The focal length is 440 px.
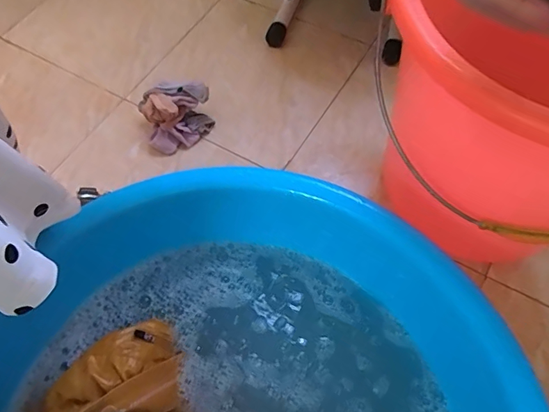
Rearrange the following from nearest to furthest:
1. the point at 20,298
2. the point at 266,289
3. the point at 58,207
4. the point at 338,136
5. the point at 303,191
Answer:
the point at 20,298 → the point at 58,207 → the point at 303,191 → the point at 266,289 → the point at 338,136

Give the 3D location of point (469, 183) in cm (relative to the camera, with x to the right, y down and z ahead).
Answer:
(18.5, -2.1, 41.6)

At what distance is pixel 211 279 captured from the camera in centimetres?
47.6

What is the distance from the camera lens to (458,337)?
379 millimetres

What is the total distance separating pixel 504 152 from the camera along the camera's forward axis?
0.366 metres

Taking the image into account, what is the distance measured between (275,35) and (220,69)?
0.355 ft

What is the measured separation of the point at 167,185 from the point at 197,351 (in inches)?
6.70

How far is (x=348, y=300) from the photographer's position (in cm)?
46.0

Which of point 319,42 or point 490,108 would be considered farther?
point 319,42

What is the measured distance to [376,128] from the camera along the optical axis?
658 mm

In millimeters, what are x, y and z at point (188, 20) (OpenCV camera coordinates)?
(-159, -340, 806)

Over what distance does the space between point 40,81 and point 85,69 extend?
0.254 ft

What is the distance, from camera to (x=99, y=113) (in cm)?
70.6

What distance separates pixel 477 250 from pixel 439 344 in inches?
5.31

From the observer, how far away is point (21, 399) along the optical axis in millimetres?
421

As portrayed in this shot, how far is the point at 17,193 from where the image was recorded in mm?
300

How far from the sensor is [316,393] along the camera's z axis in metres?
0.415

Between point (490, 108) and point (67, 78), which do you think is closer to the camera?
point (490, 108)

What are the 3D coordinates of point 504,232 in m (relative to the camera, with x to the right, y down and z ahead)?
(0.220, 0.025, 0.420)

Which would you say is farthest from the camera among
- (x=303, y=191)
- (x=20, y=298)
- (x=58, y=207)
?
(x=303, y=191)

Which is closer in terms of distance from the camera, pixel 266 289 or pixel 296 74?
pixel 266 289

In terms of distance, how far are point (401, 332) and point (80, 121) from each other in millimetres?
572

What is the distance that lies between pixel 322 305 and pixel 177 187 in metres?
0.194
